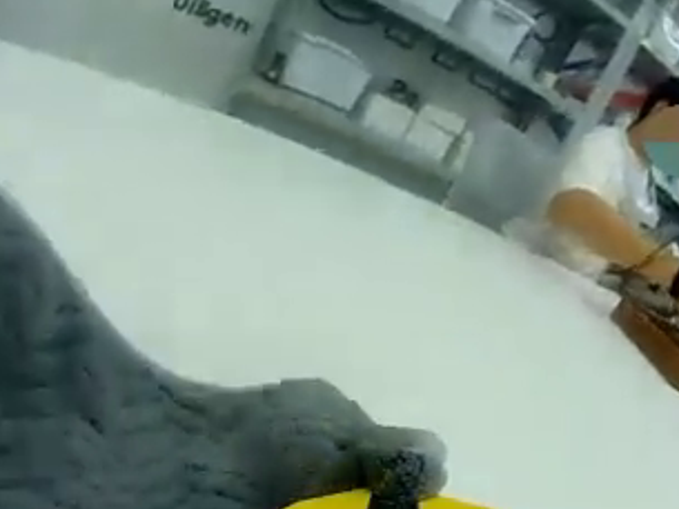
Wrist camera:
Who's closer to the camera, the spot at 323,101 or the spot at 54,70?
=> the spot at 54,70
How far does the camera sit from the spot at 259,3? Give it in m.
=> ~2.23 m
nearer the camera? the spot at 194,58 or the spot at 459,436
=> the spot at 459,436
